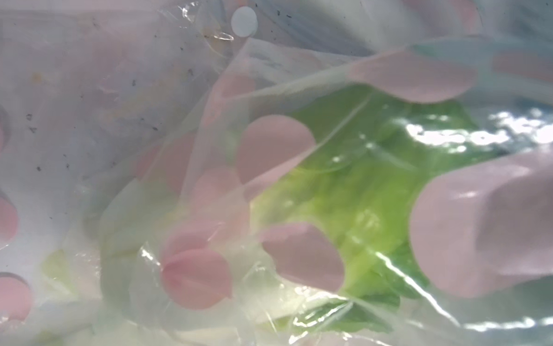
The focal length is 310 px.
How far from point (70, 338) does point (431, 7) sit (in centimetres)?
38.1

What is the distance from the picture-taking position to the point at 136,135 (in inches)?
7.04

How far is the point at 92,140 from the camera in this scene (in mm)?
165

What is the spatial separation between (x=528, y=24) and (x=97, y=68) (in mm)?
454

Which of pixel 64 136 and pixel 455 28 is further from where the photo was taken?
pixel 455 28

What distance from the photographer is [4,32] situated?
14.8 centimetres

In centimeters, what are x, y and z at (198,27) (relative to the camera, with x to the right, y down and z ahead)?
(-5.2, -8.8, 20.7)

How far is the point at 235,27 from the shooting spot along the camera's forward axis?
0.221 m

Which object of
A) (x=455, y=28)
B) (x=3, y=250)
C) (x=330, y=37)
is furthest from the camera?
(x=455, y=28)

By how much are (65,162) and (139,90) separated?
5.9cm

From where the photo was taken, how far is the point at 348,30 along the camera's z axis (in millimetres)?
276

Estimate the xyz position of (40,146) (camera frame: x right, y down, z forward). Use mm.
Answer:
(-128, -14, 150)

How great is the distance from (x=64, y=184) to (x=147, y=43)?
0.307 feet

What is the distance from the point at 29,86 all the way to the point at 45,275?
0.317ft

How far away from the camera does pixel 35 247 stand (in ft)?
0.471

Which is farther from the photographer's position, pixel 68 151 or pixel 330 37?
pixel 330 37

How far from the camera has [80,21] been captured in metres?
0.168

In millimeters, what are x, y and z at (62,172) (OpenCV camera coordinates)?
(-119, -1, 155)

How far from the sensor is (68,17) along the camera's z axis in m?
0.165

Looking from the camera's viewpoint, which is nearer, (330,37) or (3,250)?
(3,250)

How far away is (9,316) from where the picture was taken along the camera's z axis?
0.438ft

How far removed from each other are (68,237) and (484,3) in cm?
43.0

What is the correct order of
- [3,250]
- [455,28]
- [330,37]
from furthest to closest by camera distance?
[455,28]
[330,37]
[3,250]
